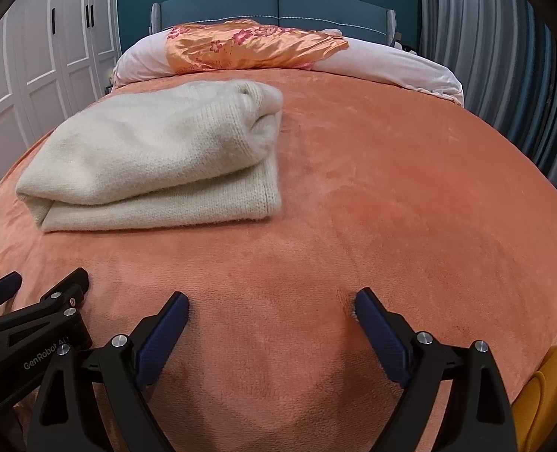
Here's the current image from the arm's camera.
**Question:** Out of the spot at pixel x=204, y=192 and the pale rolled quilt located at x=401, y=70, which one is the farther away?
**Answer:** pale rolled quilt located at x=401, y=70

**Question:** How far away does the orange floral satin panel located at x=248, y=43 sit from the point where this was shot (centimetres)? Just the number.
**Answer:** 67.9

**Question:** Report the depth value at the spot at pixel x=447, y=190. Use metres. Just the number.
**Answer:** 0.192

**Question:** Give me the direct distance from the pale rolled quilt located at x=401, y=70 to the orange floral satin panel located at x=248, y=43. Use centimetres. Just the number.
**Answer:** 64.4

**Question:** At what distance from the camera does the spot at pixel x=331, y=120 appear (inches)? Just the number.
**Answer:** 11.7

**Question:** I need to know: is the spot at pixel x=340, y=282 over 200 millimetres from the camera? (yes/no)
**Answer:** No

